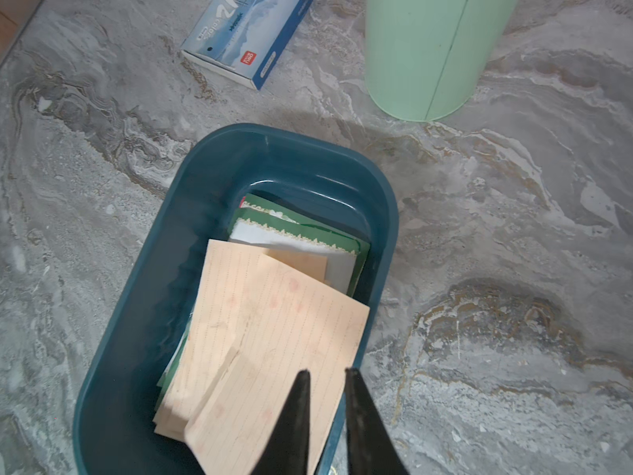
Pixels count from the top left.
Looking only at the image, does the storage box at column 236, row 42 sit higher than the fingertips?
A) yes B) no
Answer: A
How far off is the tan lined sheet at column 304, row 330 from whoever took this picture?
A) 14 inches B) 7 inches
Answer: B
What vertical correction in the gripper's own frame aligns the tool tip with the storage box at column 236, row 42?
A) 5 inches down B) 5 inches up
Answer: B
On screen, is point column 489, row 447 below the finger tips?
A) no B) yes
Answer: B
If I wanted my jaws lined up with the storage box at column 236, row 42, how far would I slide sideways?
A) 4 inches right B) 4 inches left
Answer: B
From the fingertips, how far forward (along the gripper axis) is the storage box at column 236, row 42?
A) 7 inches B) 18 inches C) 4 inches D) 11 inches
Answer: D
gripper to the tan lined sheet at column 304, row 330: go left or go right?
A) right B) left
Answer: B
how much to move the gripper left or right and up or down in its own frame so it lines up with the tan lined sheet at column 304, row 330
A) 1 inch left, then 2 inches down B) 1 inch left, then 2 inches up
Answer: A
